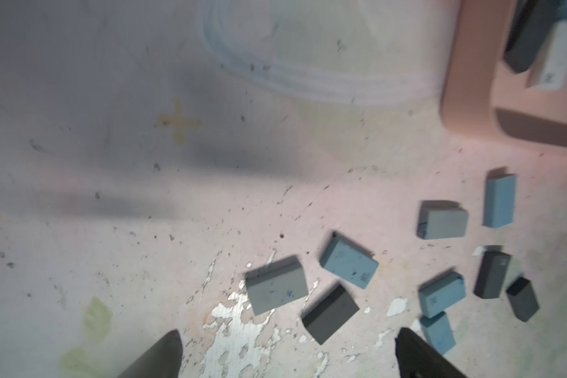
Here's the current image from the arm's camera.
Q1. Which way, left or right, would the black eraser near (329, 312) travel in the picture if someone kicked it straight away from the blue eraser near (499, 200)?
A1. left

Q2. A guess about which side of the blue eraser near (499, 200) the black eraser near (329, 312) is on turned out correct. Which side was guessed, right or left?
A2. left

